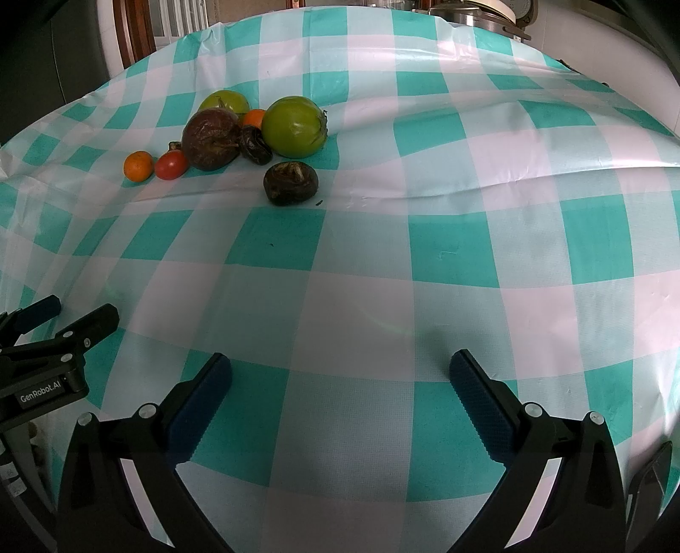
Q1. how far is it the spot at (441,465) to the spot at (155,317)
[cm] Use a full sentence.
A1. The distance separating the spot at (441,465) and the spot at (155,317) is roughly 17.1 cm.

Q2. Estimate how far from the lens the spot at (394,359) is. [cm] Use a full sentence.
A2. The spot at (394,359) has a depth from the camera of 11.6 cm.

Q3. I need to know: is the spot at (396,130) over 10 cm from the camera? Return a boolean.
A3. true

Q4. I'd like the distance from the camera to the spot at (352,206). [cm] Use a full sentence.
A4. The scene depth at the spot at (352,206) is 17.8 cm.

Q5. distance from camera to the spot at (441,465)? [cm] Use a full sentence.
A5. In camera coordinates, the spot at (441,465) has a depth of 8.6 cm.

